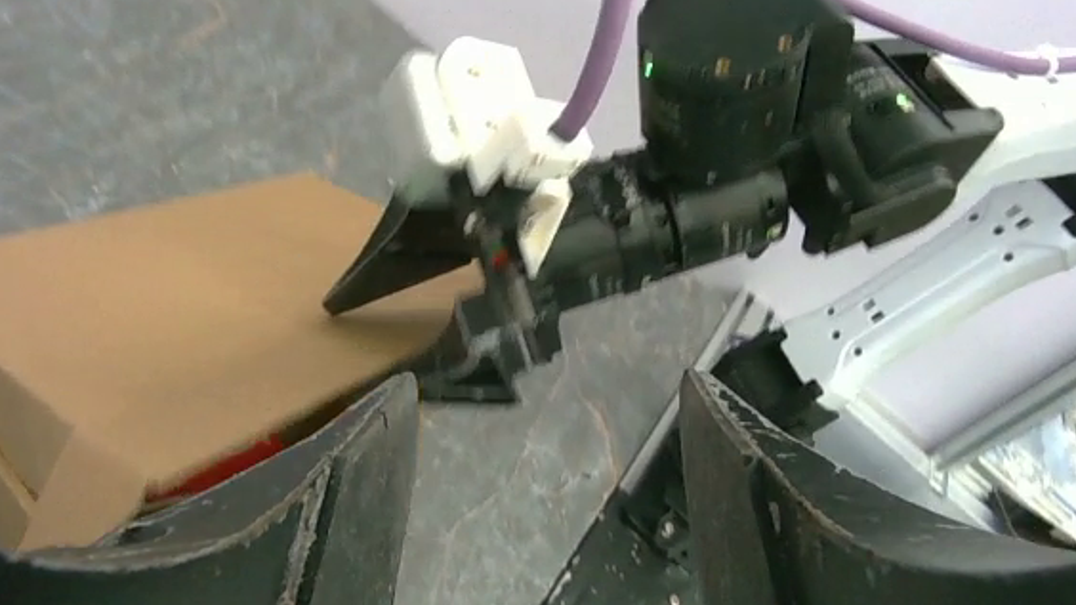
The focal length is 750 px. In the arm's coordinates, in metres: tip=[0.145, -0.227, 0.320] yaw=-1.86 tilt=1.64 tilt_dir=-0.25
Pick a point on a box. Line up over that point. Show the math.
Box: at (119, 350)
Where the gripper would land: below the picture
Error right in the picture: about -0.101 m
Error up in the picture: about 0.109 m
Picture right, in the arm's axes = (cos(yaw), sin(yaw)) = (cos(-1.86), sin(-1.86)) = (-0.285, -0.958)
Picture up, in the arm's axes = (-sin(yaw), cos(yaw)) = (0.958, -0.285)
Move = error right * picture right + error up * picture up = -0.101 * (-0.285, -0.958) + 0.109 * (0.958, -0.285) = (0.133, 0.066) m
New position = tip + move = (0.145, -0.227) + (0.133, 0.066) = (0.278, -0.161) m
Distance to move = sqrt(0.133^2 + 0.066^2) = 0.148 m
Lined up before the move (within 0.02 m)? 0.148 >= 0.02, so no
